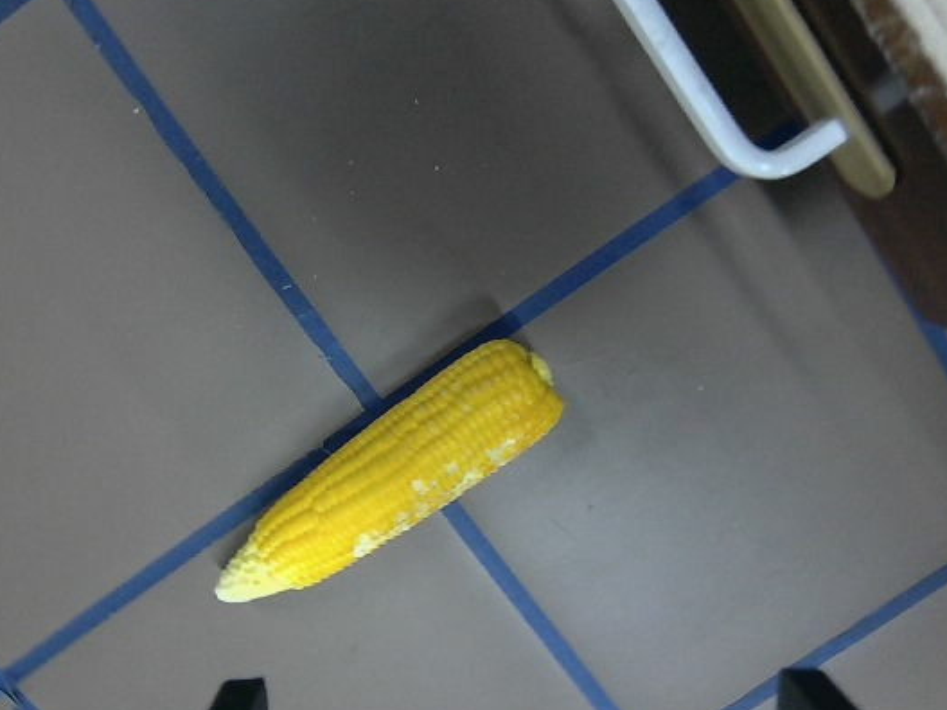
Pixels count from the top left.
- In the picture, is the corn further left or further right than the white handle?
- left
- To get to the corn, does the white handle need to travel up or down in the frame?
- down
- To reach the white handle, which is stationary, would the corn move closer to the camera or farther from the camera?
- closer
